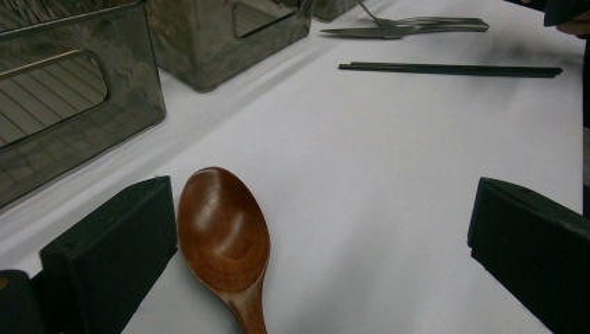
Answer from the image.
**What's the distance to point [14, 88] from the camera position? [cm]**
20.6 centimetres

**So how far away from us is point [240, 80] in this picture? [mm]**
248 millimetres

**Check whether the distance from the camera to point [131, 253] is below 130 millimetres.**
Yep

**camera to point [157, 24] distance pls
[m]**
0.212 metres

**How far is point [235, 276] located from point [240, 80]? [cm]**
16.6 centimetres

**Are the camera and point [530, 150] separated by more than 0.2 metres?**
Yep

